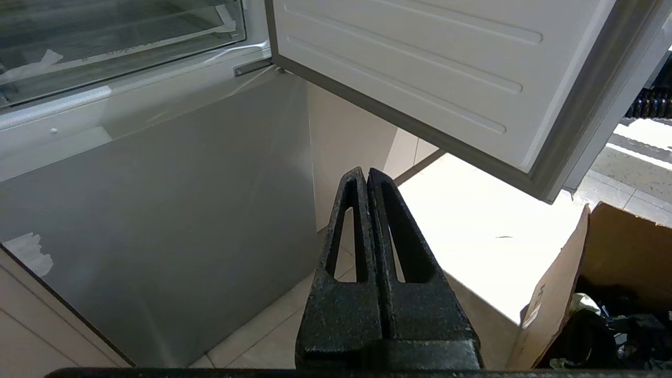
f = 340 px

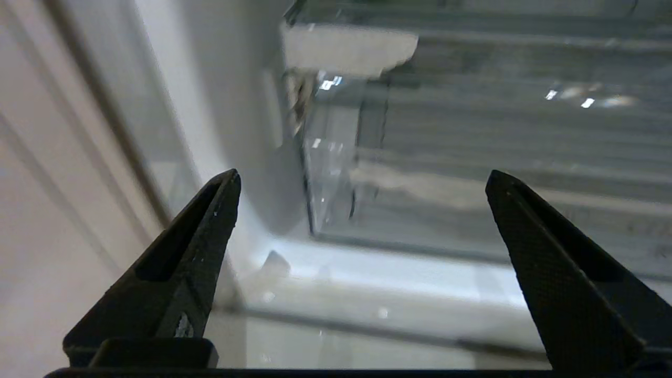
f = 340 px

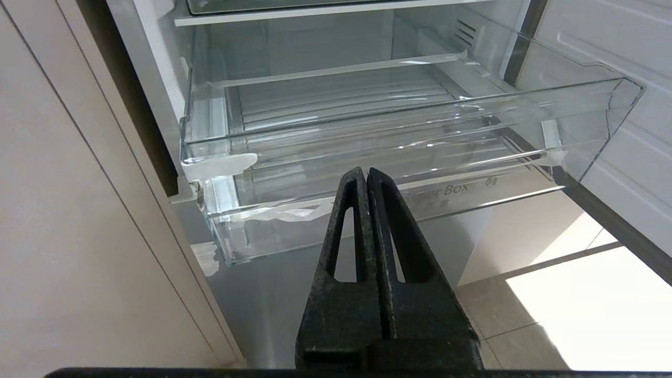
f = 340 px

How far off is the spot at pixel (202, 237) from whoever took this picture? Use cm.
About 52.5 centimetres.
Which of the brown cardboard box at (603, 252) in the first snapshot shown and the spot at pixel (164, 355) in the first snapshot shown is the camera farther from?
The brown cardboard box at (603, 252) in the first snapshot shown.
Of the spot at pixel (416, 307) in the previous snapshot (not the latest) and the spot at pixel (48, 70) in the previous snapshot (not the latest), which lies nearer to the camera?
The spot at pixel (48, 70) in the previous snapshot (not the latest).
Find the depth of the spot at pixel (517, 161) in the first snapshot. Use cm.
About 39.8 centimetres.
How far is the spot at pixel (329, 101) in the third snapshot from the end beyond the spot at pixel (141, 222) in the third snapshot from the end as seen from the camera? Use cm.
About 27.5 centimetres.
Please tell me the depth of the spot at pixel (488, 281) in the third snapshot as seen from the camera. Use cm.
About 123.5 centimetres.
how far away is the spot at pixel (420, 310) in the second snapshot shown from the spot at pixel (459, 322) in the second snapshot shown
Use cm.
About 2.3 centimetres.
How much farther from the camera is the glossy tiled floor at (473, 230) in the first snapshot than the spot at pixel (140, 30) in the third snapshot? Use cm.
98.0 centimetres.
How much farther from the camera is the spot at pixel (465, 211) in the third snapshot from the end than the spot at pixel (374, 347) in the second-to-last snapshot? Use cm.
121.9 centimetres.
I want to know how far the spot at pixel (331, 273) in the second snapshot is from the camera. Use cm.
About 20.3 centimetres.
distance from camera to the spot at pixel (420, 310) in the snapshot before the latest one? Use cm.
About 19.3 centimetres.
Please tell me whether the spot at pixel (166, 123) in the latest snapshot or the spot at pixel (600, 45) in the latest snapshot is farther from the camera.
The spot at pixel (166, 123) in the latest snapshot.
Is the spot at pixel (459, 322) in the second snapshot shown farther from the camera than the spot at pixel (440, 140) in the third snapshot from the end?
No.
